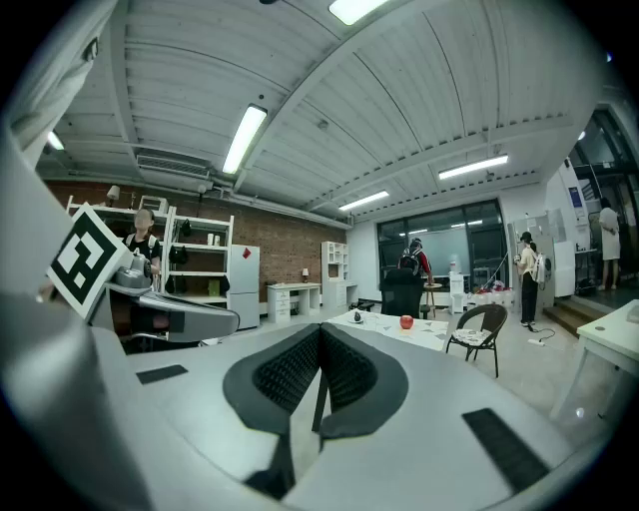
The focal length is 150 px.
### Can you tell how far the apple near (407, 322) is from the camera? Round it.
Estimated at 0.73 meters.

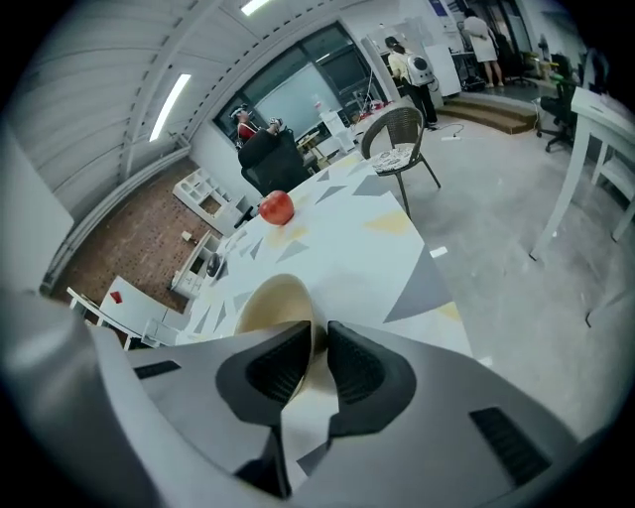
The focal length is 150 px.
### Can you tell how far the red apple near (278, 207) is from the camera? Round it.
Estimated at 0.31 meters.

